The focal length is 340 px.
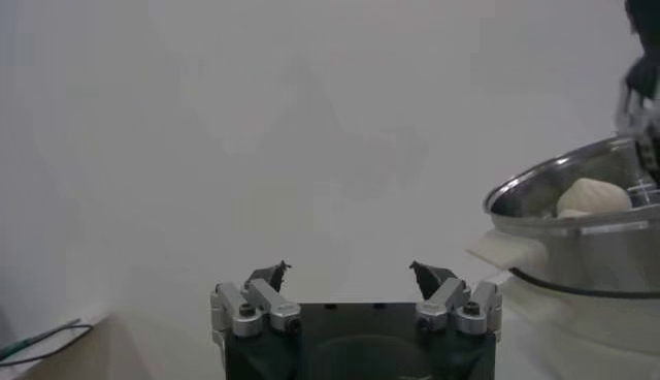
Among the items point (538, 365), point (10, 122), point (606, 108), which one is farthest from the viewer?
point (606, 108)

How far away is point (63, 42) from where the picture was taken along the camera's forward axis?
61.0cm

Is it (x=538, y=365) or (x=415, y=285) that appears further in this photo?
(x=415, y=285)

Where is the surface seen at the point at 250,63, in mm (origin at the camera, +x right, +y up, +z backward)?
(-152, 238, -632)

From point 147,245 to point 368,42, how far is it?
574 millimetres

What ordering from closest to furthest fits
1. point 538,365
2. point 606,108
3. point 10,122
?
point 538,365
point 10,122
point 606,108

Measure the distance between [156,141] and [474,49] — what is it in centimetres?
63.6

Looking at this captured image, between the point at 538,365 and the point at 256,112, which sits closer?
the point at 538,365

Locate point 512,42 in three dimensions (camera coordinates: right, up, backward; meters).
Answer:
(0.353, 0.290, -0.658)

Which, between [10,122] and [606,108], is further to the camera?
[606,108]

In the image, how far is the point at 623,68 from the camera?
680mm

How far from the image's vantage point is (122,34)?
614mm

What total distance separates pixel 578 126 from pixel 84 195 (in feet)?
3.221

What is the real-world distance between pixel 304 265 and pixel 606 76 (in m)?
0.717

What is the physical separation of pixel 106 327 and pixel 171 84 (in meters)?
0.494

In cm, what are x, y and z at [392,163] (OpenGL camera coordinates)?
(11.9, 5.4, -66.5)

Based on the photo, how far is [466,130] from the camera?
0.668 meters

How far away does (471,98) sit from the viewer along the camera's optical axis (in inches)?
26.10

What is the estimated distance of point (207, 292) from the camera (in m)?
0.670

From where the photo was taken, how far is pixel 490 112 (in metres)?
0.668

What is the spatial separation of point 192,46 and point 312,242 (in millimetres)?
430

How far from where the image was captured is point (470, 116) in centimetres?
66.6

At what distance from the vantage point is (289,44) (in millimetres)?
633
